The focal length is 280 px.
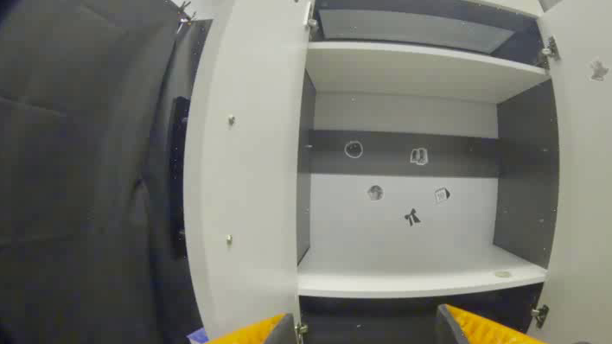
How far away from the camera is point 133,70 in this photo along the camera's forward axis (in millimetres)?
948

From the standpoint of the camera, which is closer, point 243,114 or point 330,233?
point 243,114

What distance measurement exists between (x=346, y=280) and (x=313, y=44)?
49.8 centimetres

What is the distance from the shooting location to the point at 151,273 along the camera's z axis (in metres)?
0.975

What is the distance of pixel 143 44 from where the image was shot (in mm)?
973

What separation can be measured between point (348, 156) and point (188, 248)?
1.762ft

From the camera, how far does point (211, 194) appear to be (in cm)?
17.4

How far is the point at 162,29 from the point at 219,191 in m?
1.413

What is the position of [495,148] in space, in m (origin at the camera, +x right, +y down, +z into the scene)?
(0.493, -0.074, 0.599)

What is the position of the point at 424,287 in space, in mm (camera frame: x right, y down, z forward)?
(178, 207, 367)

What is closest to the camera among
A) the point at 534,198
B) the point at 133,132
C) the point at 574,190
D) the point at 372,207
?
the point at 574,190

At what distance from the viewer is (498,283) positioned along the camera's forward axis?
334 millimetres

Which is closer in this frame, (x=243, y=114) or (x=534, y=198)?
(x=243, y=114)

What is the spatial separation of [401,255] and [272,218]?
1.480 ft

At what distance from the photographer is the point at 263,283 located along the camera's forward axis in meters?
0.259

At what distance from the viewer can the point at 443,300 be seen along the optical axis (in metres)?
0.568

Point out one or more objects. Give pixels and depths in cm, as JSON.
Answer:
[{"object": "shelf", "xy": [422, 280], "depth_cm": 40.0}]

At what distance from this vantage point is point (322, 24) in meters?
0.658
